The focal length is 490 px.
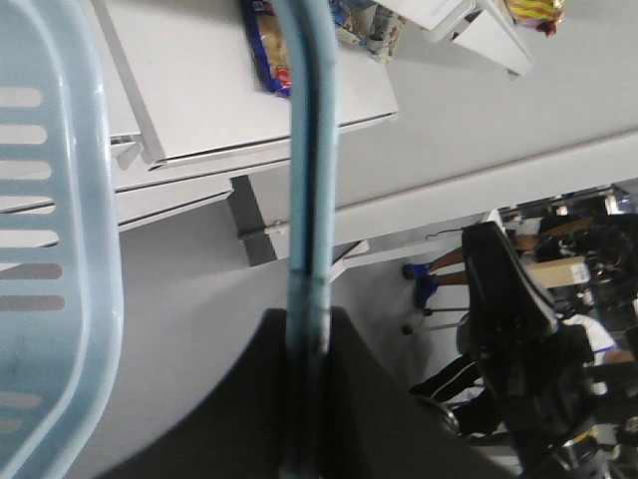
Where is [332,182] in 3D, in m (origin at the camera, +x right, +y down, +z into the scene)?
(0.005, -0.007, 0.093)

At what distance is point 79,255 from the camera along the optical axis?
24.5 centimetres

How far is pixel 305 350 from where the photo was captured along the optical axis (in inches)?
3.68

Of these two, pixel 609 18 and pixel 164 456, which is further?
pixel 609 18

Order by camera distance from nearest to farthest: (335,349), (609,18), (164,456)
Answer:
(164,456)
(335,349)
(609,18)

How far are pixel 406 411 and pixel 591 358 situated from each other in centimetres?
28.1

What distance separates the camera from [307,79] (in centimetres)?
8.9

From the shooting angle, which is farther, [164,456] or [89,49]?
[89,49]

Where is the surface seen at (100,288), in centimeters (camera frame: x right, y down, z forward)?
(-10.5, 3.6, 25.0)

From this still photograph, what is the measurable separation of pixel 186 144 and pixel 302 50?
0.462 metres

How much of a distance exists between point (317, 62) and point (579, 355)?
0.925 feet

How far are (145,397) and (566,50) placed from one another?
1348mm

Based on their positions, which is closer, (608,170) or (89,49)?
(89,49)

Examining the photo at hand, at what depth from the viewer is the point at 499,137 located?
1.323 meters

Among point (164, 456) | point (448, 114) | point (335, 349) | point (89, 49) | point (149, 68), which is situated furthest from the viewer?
point (448, 114)

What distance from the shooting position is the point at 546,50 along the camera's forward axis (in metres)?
1.196

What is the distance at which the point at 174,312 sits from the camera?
155.4 centimetres

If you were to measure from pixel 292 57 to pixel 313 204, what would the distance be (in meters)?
0.027

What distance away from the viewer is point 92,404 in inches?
9.50

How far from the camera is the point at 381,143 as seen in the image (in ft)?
4.750

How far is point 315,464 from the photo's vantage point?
3.49 inches

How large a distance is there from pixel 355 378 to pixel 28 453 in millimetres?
195

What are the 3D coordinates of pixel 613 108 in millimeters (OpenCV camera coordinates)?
(743, -265, 1201)
